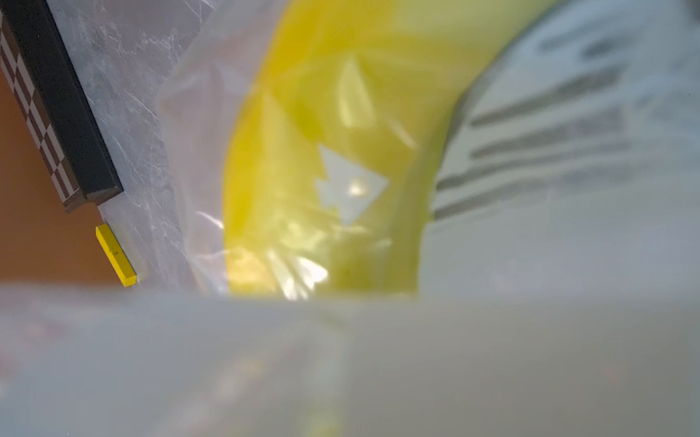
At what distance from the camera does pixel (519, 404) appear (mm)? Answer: 144 mm.
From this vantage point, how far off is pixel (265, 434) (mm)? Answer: 85 mm.
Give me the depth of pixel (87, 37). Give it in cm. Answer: 38.2 cm.
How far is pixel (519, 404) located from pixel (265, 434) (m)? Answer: 0.115 m.
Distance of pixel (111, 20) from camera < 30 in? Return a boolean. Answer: True
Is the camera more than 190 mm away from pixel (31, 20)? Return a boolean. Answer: True
